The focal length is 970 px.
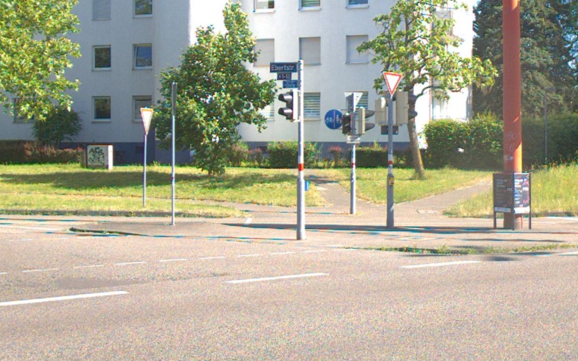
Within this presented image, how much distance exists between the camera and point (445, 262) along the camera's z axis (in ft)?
50.3

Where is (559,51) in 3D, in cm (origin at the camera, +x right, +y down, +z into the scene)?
(1988, -903, 7001)

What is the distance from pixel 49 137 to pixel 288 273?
42.5 m

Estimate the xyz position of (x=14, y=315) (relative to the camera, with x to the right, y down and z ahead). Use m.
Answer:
(-2.93, 1.37, 10.72)

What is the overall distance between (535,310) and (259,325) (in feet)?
9.60

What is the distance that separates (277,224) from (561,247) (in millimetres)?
8488

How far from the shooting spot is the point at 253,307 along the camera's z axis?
10661 millimetres

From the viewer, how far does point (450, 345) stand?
834 cm

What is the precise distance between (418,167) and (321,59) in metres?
14.3

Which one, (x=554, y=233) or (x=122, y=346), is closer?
(x=122, y=346)

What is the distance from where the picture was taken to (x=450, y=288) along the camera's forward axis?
1198 centimetres

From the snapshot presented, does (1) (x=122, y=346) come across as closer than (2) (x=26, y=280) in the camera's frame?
Yes

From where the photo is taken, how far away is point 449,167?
39.5 meters

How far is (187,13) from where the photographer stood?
48949 mm

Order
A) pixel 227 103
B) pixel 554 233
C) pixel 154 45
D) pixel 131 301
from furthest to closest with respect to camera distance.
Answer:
1. pixel 154 45
2. pixel 227 103
3. pixel 554 233
4. pixel 131 301

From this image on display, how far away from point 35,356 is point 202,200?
88.6ft

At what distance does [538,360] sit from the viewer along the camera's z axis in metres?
7.58

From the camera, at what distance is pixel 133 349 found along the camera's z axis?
339 inches

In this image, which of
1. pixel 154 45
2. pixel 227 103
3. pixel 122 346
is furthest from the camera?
pixel 154 45

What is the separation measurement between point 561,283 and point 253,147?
1587 inches

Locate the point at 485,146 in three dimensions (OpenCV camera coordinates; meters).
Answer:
(8.67, -1.44, 42.28)

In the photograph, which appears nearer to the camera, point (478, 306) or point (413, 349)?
point (413, 349)

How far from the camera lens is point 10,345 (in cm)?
906
